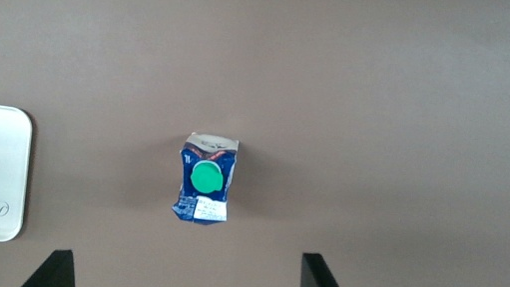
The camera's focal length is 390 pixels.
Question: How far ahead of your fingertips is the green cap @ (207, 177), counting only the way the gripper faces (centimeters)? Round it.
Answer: 25 centimeters

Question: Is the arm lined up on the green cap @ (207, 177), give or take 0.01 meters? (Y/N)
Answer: N

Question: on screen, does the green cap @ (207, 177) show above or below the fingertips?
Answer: above

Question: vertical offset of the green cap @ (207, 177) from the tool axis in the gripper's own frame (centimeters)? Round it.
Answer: down: 3 centimeters

